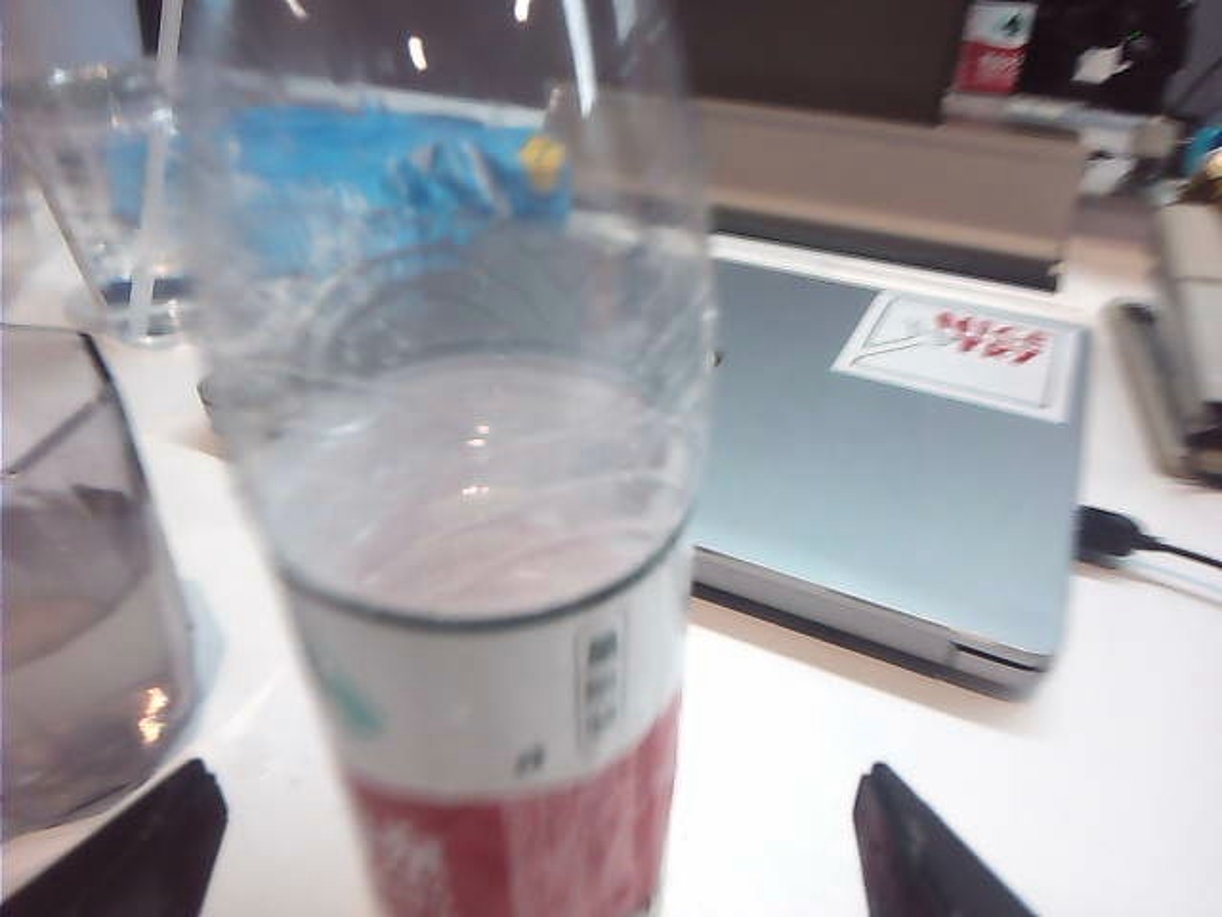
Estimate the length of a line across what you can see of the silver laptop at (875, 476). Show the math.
Real span ~ 12.2 cm
Endpoints: (711, 452), (1074, 507)
Span in the image = sqrt((1074 - 711)**2 + (507 - 452)**2) = 367 px
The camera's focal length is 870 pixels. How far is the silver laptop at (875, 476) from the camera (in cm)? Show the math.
Depth = focal length * real span / span in the image = 870 * 12.2 / 367 = 28.9 cm
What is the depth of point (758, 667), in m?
0.26
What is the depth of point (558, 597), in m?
0.11
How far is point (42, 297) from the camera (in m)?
0.45
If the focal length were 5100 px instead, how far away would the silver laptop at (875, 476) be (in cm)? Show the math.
Depth = focal length * real span / span in the image = 5100 * 12.2 / 367 = 169.5 cm
